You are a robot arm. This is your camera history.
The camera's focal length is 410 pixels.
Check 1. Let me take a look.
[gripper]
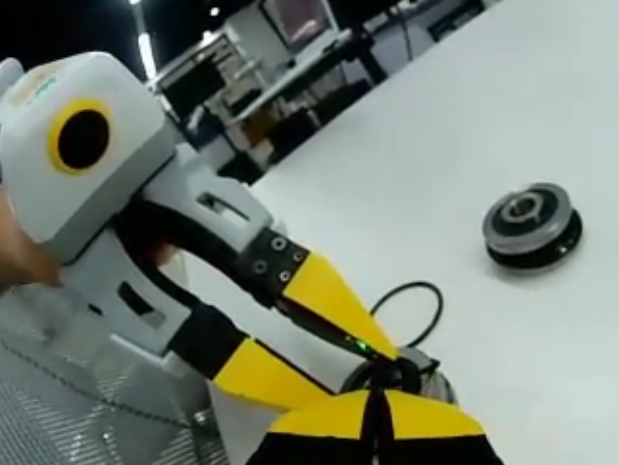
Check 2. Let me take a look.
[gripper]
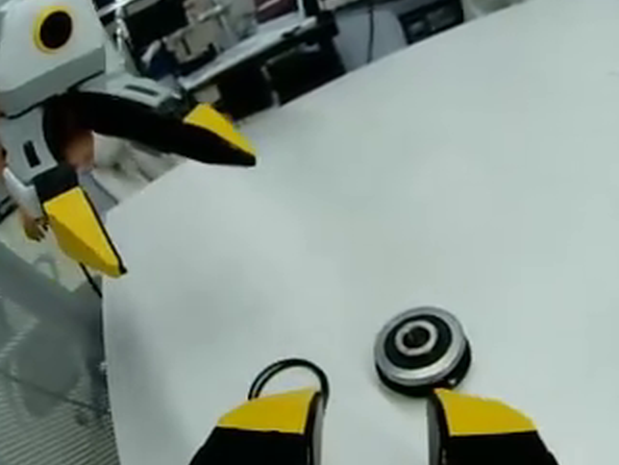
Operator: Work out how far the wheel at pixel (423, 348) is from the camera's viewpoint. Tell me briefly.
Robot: Its depth is about 0.168 meters.
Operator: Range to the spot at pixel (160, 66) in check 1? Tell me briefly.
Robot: The spot at pixel (160, 66) in check 1 sits about 4.634 meters away.
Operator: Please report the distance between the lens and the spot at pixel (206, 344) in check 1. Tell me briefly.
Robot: I'd say 0.135 meters.
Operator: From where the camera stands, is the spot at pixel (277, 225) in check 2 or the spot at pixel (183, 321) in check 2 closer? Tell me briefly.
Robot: Pretty sure it's the spot at pixel (183, 321) in check 2.
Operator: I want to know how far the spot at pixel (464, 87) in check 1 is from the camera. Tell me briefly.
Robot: That's 0.400 meters.
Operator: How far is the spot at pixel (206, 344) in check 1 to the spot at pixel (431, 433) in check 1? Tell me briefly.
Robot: Looks like 0.082 meters.
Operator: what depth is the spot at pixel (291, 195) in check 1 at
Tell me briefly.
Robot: Its depth is about 0.467 meters.
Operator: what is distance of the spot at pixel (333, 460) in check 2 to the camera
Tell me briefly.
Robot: Somewhere near 0.162 meters.
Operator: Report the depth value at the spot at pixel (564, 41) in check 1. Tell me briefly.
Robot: 0.326 meters, roughly.
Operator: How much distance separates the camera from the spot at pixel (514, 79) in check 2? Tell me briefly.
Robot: 0.411 meters.
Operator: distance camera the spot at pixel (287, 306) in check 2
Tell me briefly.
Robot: About 0.258 meters from the camera.
